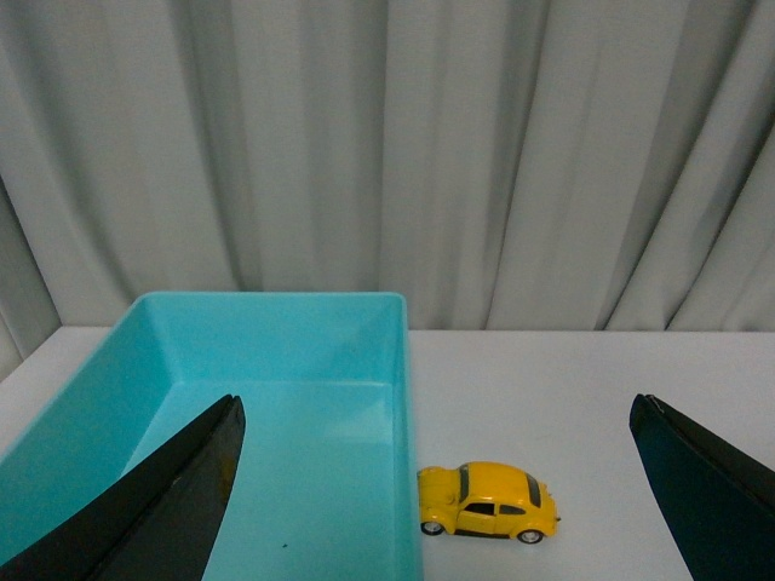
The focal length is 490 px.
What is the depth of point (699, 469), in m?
0.081
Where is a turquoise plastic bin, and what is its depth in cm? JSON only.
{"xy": [334, 347], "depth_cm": 47.1}
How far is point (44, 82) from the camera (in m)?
0.425
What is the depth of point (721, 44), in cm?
41.0
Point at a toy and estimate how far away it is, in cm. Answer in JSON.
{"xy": [482, 499], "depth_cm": 33.5}
